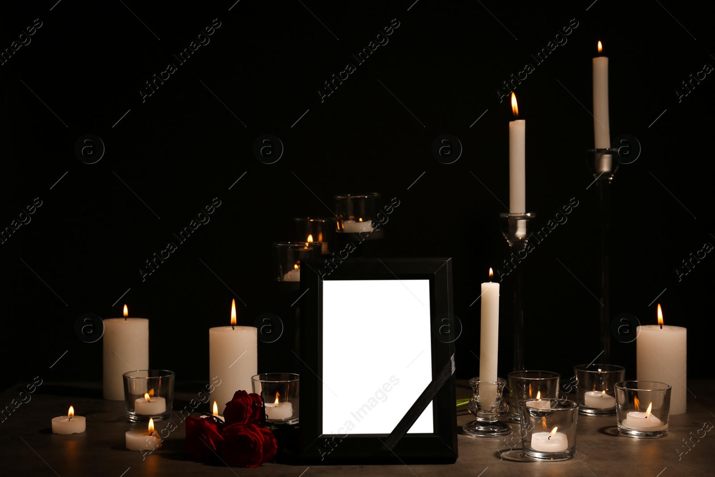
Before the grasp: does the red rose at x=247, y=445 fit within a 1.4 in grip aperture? no
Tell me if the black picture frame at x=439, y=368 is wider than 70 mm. yes
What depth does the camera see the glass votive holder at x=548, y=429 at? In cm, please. 112.9 cm
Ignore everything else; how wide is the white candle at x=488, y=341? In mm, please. 22 mm
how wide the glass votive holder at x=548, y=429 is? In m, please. 0.060 m
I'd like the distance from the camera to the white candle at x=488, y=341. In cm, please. 122.0 cm
